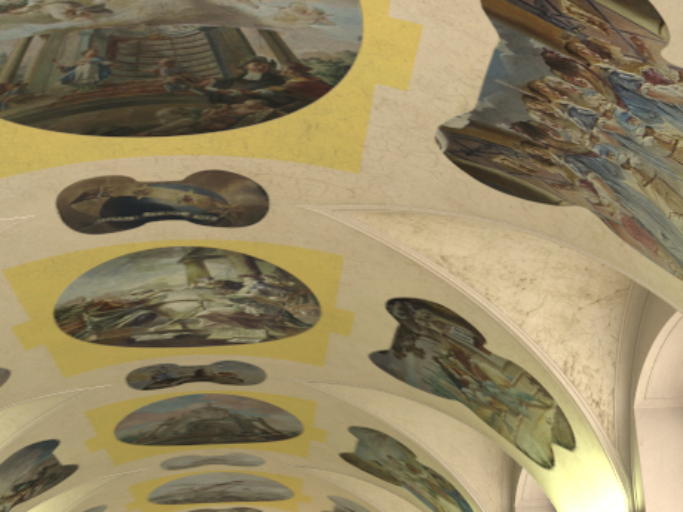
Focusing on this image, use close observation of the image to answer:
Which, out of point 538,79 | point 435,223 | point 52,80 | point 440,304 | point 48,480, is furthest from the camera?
point 48,480

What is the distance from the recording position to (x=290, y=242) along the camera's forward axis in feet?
53.4

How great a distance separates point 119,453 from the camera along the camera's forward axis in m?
27.4

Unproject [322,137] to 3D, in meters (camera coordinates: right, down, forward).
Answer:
(-0.19, -1.17, 13.33)

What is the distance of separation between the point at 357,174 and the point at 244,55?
8.23ft

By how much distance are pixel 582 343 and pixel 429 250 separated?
7.79ft

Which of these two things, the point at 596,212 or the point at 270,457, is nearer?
the point at 596,212

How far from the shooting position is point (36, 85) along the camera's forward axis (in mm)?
12136

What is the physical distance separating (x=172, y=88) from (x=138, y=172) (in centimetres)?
200

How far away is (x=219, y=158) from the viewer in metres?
14.0

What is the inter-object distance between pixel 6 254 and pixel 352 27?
6.30m

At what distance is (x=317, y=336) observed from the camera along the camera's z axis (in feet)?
65.0

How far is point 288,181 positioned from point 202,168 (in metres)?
0.95

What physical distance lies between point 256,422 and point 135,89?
47.3ft

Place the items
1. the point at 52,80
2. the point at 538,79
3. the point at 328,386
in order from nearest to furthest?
1. the point at 538,79
2. the point at 52,80
3. the point at 328,386

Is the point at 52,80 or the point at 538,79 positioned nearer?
the point at 538,79

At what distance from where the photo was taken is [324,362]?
2113 centimetres

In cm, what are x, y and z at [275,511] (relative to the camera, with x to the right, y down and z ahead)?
(-185, 721, 3672)

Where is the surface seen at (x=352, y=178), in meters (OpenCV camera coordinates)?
(0.11, -0.81, 14.14)

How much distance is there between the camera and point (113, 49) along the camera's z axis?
38.6 feet

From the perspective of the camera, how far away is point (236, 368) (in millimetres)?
22192

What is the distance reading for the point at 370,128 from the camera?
12932 mm

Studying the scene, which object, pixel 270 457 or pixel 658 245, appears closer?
pixel 658 245
